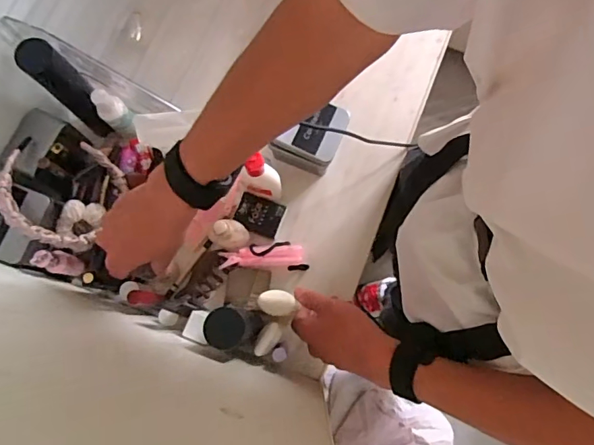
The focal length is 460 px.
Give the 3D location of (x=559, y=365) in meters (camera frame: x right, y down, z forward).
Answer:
(0.147, 0.080, 0.247)

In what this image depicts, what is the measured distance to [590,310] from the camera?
0.231 metres

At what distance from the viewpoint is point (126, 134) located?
664mm

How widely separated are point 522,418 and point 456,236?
0.156 m

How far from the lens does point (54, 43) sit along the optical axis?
0.519m

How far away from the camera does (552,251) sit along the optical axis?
10.00 inches

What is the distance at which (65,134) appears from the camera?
0.602m

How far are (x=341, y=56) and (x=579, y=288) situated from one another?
0.692 ft

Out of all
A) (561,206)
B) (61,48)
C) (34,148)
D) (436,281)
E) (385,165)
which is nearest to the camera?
(561,206)

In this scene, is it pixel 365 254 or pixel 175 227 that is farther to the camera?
pixel 365 254

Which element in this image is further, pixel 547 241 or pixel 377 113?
pixel 377 113

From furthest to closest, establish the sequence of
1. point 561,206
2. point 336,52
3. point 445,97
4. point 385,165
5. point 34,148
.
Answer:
point 445,97 → point 385,165 → point 34,148 → point 336,52 → point 561,206

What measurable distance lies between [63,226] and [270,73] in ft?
1.233

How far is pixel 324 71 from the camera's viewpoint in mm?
333

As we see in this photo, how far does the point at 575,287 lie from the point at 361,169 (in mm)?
441

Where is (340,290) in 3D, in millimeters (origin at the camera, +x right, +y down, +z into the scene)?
(58, 91, 612)

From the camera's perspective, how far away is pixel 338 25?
30.0cm

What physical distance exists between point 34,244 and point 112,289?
0.360 ft

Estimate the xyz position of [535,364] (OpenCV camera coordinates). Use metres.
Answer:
(0.141, 0.084, 0.262)

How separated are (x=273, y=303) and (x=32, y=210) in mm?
312

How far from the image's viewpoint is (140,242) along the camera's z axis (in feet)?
1.472

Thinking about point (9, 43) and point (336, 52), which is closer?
point (336, 52)

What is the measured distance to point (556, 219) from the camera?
0.249 metres
